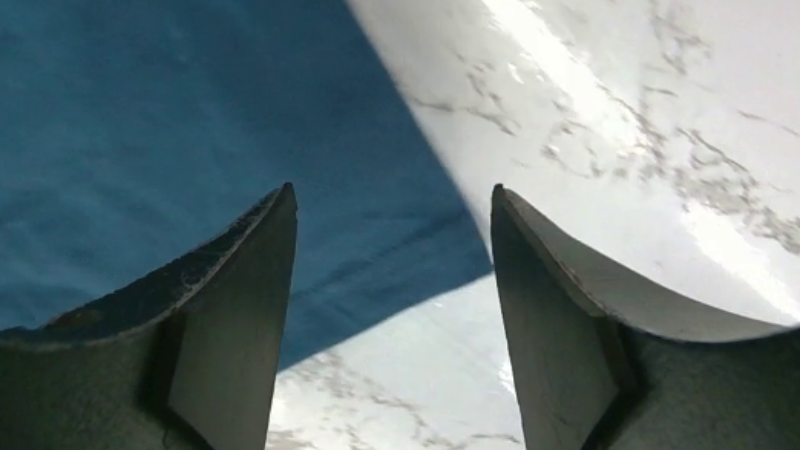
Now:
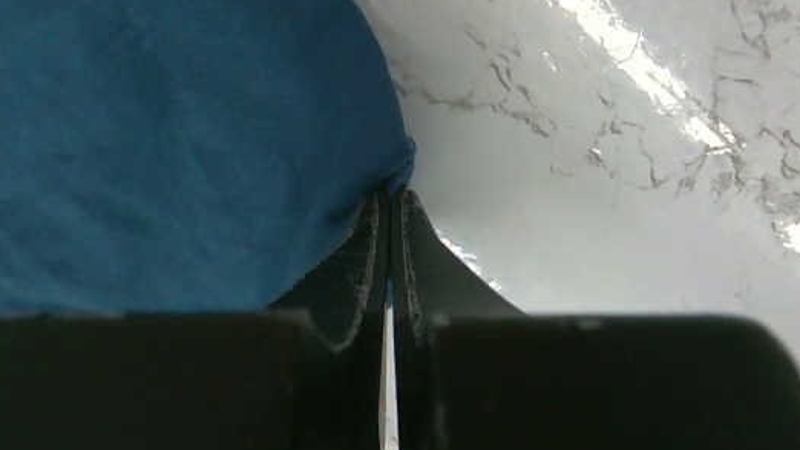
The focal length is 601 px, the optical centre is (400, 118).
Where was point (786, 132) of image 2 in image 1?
[695, 132]
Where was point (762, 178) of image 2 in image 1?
[677, 168]
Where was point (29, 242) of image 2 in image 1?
[47, 228]
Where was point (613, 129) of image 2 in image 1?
[564, 129]
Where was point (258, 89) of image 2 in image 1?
[268, 92]
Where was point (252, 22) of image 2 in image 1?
[266, 34]
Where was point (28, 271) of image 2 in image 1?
[43, 255]
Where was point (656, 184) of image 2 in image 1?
[597, 173]
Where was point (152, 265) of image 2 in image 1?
[161, 248]
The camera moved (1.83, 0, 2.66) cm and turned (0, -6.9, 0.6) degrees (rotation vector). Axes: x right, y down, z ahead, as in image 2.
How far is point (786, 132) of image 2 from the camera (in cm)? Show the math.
Same point in image 1: (695, 132)
Lens distortion: small
Corrected for the turn = (695, 132) rotated by (0, 6.9, -0.6) degrees = (791, 129)
Shift in x = 791 - 786 = 5 px, too small to triangulate
Depth by eye ≈ 13.9 cm
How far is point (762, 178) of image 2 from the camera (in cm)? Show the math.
Same point in image 1: (677, 168)
Lens distortion: small
Corrected for the turn = (677, 168) rotated by (0, 6.9, -0.6) degrees = (771, 168)
Shift in y = 168 - 178 = -10 px
Pixels from centre = 168 - 118 = 50 px
Depth = (focal length · move down - pixels from centre · move ahead) / shift = (601 · 0 - 50 · 2.66) / (-10) = (0 - 133) / (-10) = -133 / (-10) = 13.3 cm
